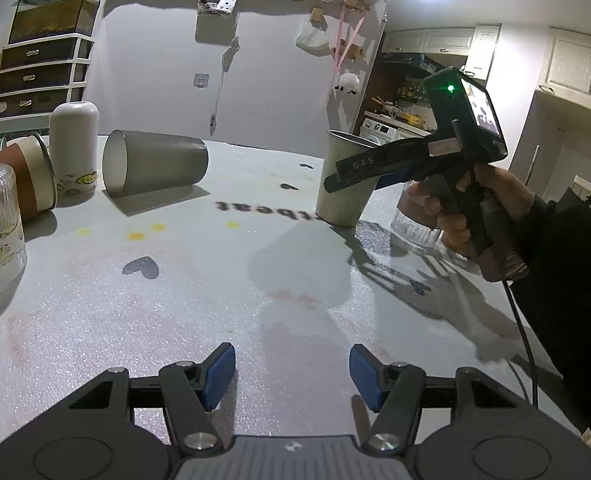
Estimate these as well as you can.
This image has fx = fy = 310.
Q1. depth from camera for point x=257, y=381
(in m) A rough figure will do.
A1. 0.15 metres.

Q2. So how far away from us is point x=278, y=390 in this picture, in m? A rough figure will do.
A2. Roughly 0.15 metres.

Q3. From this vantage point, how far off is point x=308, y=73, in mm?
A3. Close to 1142 millimetres.

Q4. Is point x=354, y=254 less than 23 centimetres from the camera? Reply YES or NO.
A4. NO

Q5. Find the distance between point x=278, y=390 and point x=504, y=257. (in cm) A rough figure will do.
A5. Around 21 centimetres.

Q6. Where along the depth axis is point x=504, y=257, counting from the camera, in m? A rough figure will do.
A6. 0.22 metres.

